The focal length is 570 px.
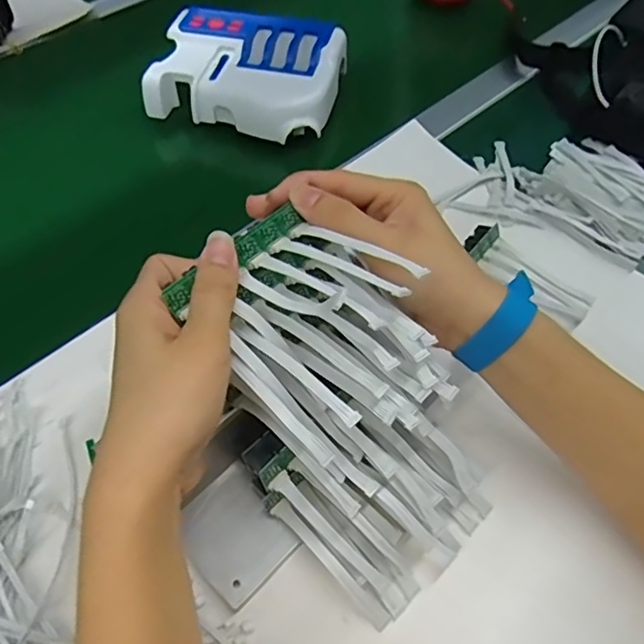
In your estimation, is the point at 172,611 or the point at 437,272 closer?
the point at 172,611

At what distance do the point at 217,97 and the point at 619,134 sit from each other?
0.398 metres

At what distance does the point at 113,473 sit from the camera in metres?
0.239

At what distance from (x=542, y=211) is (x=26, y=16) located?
68.3 cm

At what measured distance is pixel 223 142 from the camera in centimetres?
60.4

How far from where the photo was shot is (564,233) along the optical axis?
503mm

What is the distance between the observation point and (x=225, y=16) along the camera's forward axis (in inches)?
23.72

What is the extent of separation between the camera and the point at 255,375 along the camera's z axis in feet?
0.961

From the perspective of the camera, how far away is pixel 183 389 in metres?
0.255

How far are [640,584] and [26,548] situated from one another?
1.230ft

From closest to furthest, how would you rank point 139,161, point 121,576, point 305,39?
point 121,576, point 305,39, point 139,161

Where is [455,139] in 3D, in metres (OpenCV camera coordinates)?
(0.135, -0.185, 0.577)

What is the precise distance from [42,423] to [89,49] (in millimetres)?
589

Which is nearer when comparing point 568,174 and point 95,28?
point 568,174

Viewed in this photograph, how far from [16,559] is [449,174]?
48.1 centimetres

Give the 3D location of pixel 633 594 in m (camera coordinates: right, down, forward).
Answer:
(0.192, 0.168, 0.351)

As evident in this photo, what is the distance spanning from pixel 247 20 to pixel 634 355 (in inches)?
20.01

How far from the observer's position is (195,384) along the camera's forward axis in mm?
258

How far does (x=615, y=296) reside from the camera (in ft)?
1.621

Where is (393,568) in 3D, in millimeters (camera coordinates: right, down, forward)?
(42, 145, 335)

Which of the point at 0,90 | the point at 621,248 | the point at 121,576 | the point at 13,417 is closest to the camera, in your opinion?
the point at 121,576

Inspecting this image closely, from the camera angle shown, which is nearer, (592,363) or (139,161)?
(592,363)

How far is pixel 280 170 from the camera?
60.5 centimetres
